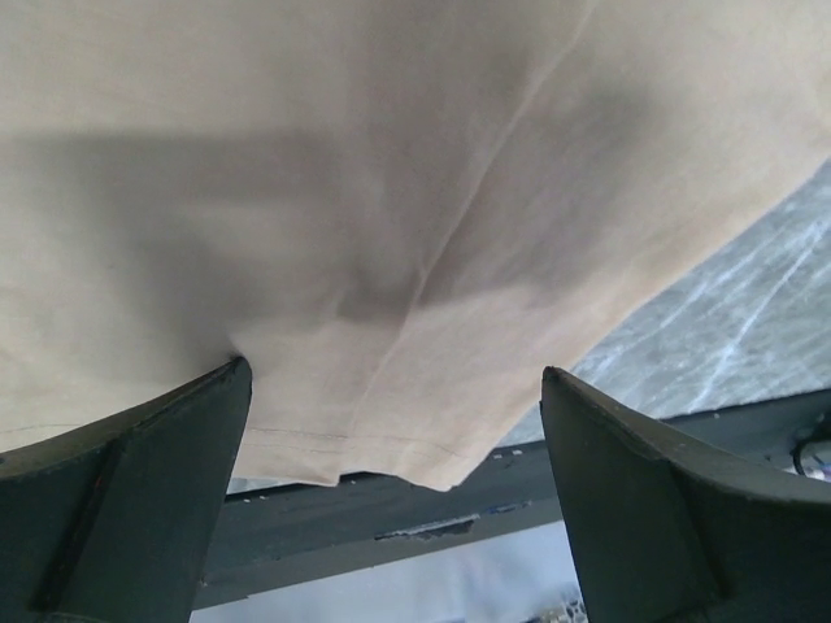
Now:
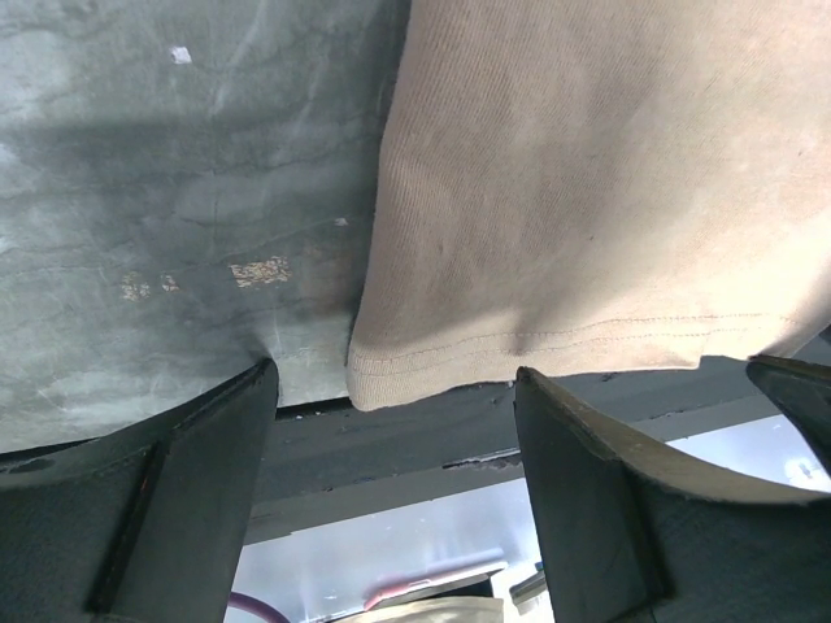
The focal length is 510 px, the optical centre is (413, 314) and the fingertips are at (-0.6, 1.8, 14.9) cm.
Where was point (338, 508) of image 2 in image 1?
[287, 574]
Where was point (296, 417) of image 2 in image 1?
[244, 500]
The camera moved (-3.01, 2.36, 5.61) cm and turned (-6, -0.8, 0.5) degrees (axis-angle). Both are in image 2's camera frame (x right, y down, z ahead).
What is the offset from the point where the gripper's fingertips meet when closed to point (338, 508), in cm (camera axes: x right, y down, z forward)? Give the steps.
Same point in image 1: (287, 574)
Lens distortion: small
Corrected for the turn = (287, 574) rotated by (6, 0.8, -0.5) degrees = (302, 510)
Shift in x = 302 − 338 = -36 px
Pixels from centre = 302 − 413 = -111 px
Depth = (focal length × move right − pixels from centre × move ahead) ÷ shift = (510 × (-3.01) − (-111) × 5.61) ÷ (-36) = (-1535.1 − (-622.71)) ÷ (-36) = -912.39 ÷ (-36) = 25.3 cm
Right of the camera = (x − centre x) × depth ÷ focal length = (338 − 413) × 25.3 ÷ 510 = -3.7 cm
Down from the camera = (y − centre y) × depth ÷ focal length = (508 − 314) × 25.3 ÷ 510 = 9.6 cm
From the fingertips = (right, down, depth) − fingertips = (-3.7, 9.6, 25.3) − (-0.6, 1.8, 14.9) = (-3.1, 7.8, 10.4) cm
Between the fingers? no
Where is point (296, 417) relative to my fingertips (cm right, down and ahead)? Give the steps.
Same point in image 1: (244, 500)
Lens distortion: small
Corrected for the turn = (244, 500) rotated by (6, 0.8, -0.5) degrees = (258, 442)
Shift in x = 258 − 296 = -38 px
Pixels from centre = 258 − 413 = -155 px
Depth = (focal length × move right − pixels from centre × move ahead) ÷ shift = (510 × (-3.01) − (-155) × 5.61) ÷ (-38) = (-1535.1 − (-869.55)) ÷ (-38) = -665.55 ÷ (-38) = 17.5 cm
Right of the camera = (x − centre x) × depth ÷ focal length = (296 − 413) × 17.5 ÷ 510 = -4.0 cm
Down from the camera = (y − centre y) × depth ÷ focal length = (417 − 314) × 17.5 ÷ 510 = 3.5 cm
From the fingertips = (right, down, depth) − fingertips = (-4.0, 3.5, 17.5) − (-0.6, 1.8, 14.9) = (-3.4, 1.7, 2.6) cm
Between the fingers? no
